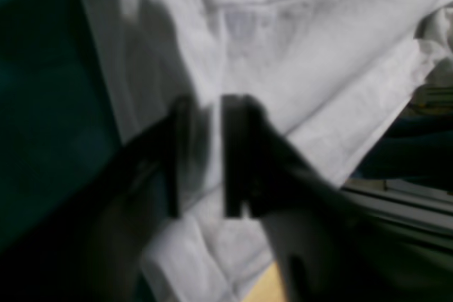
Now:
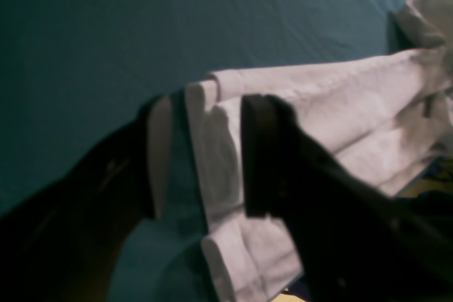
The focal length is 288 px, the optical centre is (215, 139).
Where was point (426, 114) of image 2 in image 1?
[420, 34]
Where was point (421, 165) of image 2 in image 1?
[408, 97]
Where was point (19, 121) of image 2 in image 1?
out of view
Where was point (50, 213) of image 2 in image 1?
on the gripper
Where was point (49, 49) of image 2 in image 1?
out of view
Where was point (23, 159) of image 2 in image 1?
out of view
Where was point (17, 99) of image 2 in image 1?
out of view
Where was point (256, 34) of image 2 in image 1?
out of view
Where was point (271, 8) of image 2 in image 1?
out of view
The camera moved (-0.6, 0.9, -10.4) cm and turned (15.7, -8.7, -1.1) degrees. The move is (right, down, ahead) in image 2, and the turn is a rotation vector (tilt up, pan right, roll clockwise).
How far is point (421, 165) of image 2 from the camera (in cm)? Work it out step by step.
In image 1: (408, 97)
Lens distortion: small
With the camera's turn undone = (408, 97) rotated by (-15.7, 8.7, 1.1) degrees = (479, 181)
Shift in x = 479 - 421 = 58 px
Pixels from centre = 479 - 215 = 264 px
Depth = (focal length * move right - pixels from centre * move ahead) / shift = (288 * (-0.6) - 264 * (-10.4)) / 58 = (-172.8 - (-2745.6)) / 58 = 2572.8 / 58 = 44.4 cm
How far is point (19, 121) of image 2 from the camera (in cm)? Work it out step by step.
In image 1: out of view, so can't triangulate
Depth by eye ~ 17.2 cm
